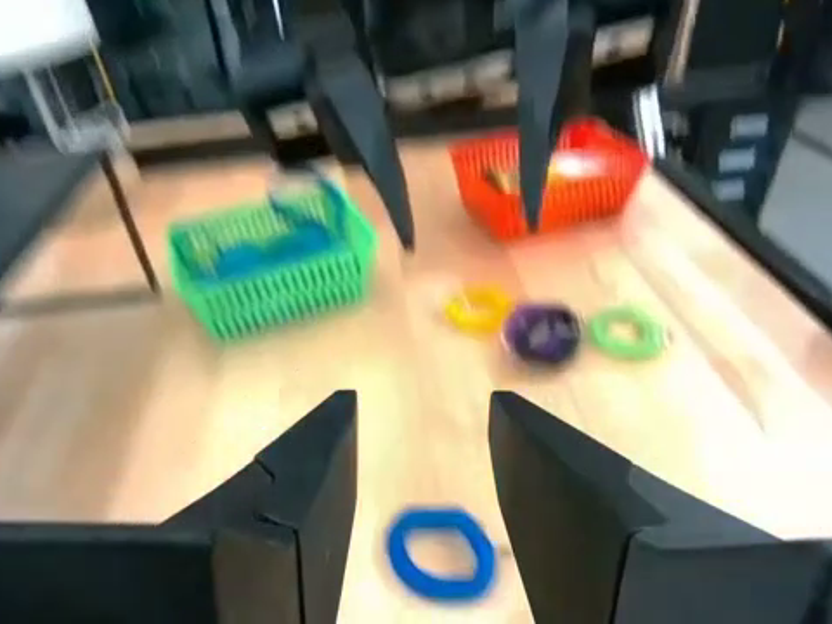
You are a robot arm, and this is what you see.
Query: Give the along-axis distance from the fingertip plane to the purple coil. Use metres.
Result: about 0.286 m
Query: The distance from the gripper fingertips to the small green slotted plastic basket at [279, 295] is what in metres?
Result: about 0.346 m
Query: For the purple coil, what's the left/right correction for the gripper in metres?
Result: 0.116 m right
